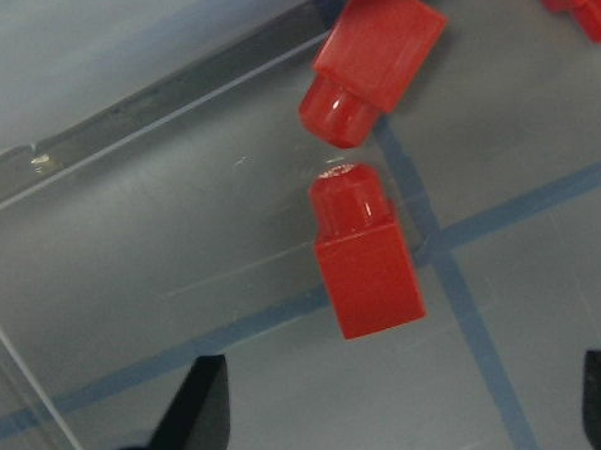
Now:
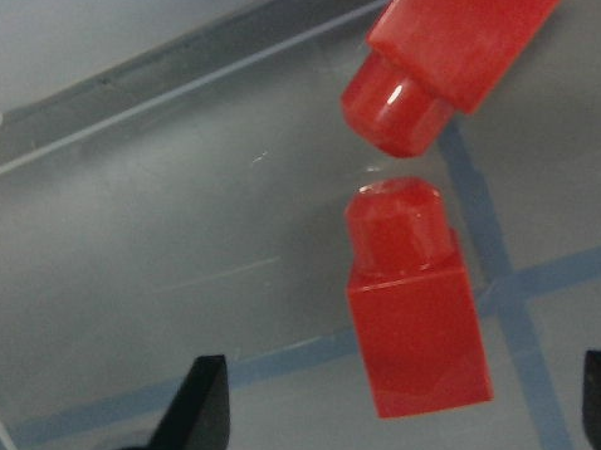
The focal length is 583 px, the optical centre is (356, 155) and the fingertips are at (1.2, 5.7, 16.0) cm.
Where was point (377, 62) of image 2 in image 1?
[322, 81]
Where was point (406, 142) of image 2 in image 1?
[348, 137]
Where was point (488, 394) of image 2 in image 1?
[422, 311]
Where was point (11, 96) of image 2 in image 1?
[43, 129]
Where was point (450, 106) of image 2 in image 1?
[376, 107]
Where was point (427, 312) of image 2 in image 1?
[372, 256]
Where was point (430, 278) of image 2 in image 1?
[373, 232]
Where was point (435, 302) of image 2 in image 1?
[377, 248]
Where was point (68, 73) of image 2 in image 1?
[89, 108]
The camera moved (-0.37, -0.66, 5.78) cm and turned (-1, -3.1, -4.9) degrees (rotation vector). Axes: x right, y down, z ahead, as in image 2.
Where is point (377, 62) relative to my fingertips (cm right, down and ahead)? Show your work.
In image 1: (322, 81)
Lens distortion: small
Corrected for the turn = (322, 81) rotated by (1, 3.1, 4.9) degrees = (360, 69)
Parallax in x = 360 − 377 = -17 px
Pixels from centre = 360 − 356 = 4 px
Depth = (focal length × move right − pixels from centre × move ahead) ÷ parallax = (583 × (-0.37) − 4 × 5.78) ÷ (-17) = (-215.71 − 23.12) ÷ (-17) = -238.83 ÷ (-17) = 14.0 cm
Right of the camera = (x − centre x) × depth ÷ focal length = (377 − 356) × 14.0 ÷ 583 = 0.5 cm
Down from the camera = (y − centre y) × depth ÷ focal length = (62 − 155) × 14.0 ÷ 583 = -2.2 cm
From the fingertips = (right, down, depth) − fingertips = (0.5, -2.2, 14.0) − (1.2, 5.7, 16.0) = (-0.7, -7.9, -2.0) cm
Would closing now pinch that exact spot? no
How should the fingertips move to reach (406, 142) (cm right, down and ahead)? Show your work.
In image 1: (348, 137)
Lens distortion: small
Corrected for the turn = (348, 137) rotated by (1, 3.1, 4.9) degrees = (382, 128)
Parallax in x = 382 − 406 = -24 px
Pixels from centre = 382 − 356 = 26 px
Depth = (focal length × move right − pixels from centre × move ahead) ÷ parallax = (583 × (-0.37) − 26 × 5.78) ÷ (-24) = (-215.71 − 150.28) ÷ (-24) = -365.99 ÷ (-24) = 15.2 cm
Right of the camera = (x − centre x) × depth ÷ focal length = (406 − 356) × 15.2 ÷ 583 = 1.3 cm
Down from the camera = (y − centre y) × depth ÷ focal length = (142 − 155) × 15.2 ÷ 583 = -0.3 cm
From the fingertips = (right, down, depth) − fingertips = (1.3, -0.3, 15.2) − (1.2, 5.7, 16.0) = (0.1, -6.0, -0.8) cm
Would closing now pinch that exact spot? no
